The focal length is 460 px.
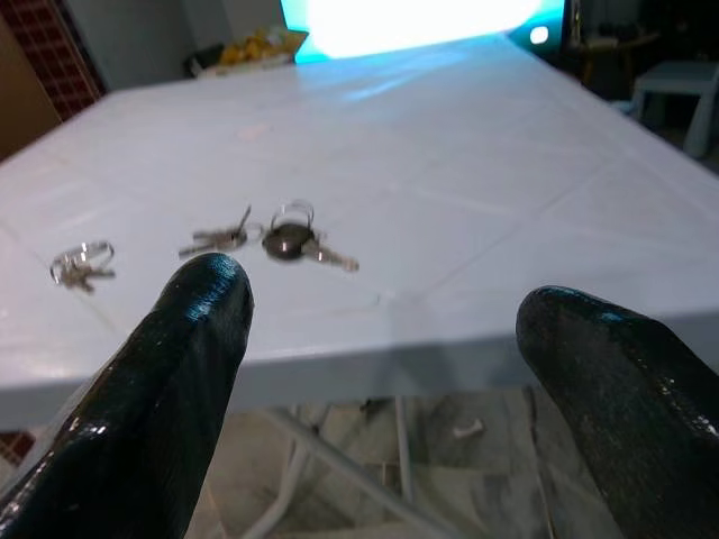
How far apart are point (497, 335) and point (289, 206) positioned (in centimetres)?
23.3

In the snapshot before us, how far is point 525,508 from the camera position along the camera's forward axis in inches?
33.06

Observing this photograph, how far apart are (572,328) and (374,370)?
0.18 metres

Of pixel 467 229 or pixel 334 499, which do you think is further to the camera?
pixel 334 499

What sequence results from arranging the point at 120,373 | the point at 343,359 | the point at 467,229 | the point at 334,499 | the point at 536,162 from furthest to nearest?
1. the point at 334,499
2. the point at 536,162
3. the point at 467,229
4. the point at 343,359
5. the point at 120,373

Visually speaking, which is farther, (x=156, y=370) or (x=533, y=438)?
(x=533, y=438)

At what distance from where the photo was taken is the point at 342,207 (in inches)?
15.44

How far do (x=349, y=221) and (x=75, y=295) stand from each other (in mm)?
223

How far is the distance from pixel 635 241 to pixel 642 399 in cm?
26.0

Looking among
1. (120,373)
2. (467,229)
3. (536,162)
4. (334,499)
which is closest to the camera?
(120,373)

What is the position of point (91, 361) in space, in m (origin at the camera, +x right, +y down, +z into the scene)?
(-0.175, 0.058, 0.295)

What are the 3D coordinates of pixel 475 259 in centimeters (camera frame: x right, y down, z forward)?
(7.5, -0.8, 30.3)

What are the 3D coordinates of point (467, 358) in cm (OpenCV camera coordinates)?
(5.7, 4.7, 24.8)

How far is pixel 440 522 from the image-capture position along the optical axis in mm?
787

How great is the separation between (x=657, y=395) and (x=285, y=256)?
295mm

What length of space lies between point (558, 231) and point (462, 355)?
12.4 centimetres

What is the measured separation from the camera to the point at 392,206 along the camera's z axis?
37.9 cm

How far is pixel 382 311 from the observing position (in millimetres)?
280

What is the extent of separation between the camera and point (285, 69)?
36.63 inches

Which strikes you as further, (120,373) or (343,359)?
(343,359)

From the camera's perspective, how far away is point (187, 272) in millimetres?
92

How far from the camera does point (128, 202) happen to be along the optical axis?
48.8 cm

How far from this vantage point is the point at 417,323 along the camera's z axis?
0.27 m
